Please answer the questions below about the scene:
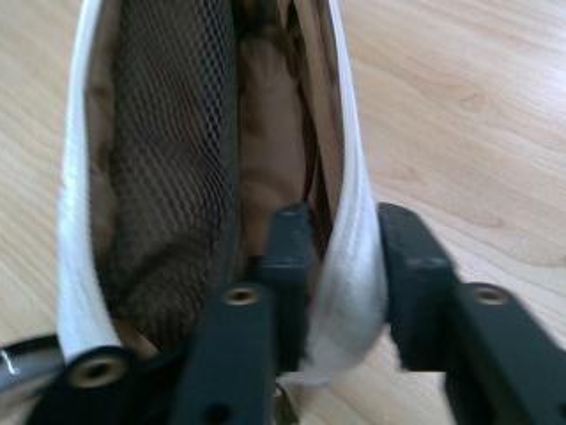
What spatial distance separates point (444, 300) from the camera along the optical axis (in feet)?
0.23

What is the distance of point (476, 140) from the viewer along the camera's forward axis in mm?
202

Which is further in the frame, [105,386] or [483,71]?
[483,71]

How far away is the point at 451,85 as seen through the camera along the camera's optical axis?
217mm

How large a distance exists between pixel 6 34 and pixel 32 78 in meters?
0.05

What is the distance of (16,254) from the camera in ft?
0.73

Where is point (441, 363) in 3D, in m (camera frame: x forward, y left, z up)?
(0.074, -0.032, -0.030)

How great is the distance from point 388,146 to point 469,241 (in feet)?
0.22

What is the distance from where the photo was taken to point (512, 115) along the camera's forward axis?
0.667 ft

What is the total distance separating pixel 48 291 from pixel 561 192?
0.27m

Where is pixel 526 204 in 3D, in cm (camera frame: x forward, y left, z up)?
(18.4, -12.2, 0.4)

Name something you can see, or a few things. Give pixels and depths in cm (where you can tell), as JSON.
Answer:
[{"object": "white zipper-edged wall", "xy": [352, 266], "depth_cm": 8.1}, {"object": "pouch", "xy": [202, 160]}, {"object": "mesh inner pocket", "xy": [170, 151]}]

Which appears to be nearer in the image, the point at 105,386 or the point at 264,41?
the point at 105,386

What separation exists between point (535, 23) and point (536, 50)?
0.02 meters

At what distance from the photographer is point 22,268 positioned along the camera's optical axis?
220 mm

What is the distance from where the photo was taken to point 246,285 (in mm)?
73

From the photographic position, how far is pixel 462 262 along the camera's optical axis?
0.590 feet

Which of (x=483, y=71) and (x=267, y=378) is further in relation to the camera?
(x=483, y=71)
